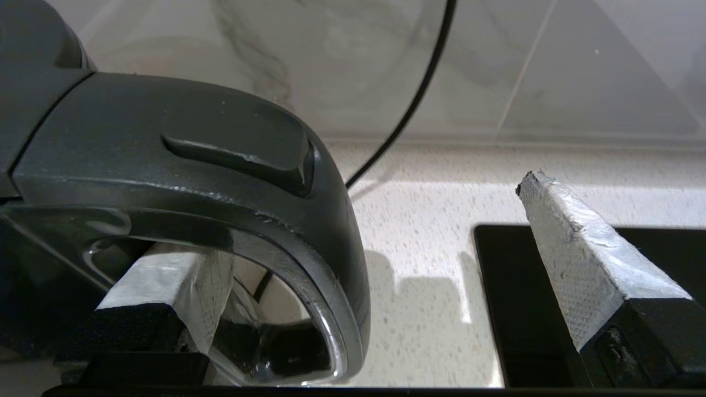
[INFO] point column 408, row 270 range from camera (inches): 12.7
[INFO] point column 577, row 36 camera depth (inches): 10.7
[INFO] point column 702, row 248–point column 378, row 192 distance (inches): 12.4
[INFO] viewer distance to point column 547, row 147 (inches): 14.3
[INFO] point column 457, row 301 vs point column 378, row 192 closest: point column 457, row 301
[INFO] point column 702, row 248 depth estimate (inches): 13.4
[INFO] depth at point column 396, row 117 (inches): 13.4
